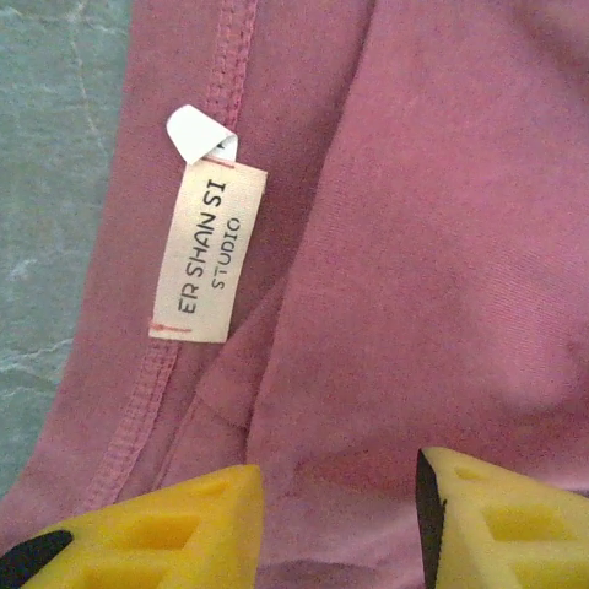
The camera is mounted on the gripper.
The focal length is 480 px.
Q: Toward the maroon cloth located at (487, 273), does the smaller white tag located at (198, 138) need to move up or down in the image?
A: Down
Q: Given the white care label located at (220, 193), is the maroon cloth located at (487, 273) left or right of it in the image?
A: Right
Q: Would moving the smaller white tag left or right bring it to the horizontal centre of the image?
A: Right
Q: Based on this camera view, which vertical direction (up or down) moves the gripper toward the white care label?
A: Up
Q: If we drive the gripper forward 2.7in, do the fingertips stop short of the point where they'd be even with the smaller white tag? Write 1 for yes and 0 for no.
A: 0
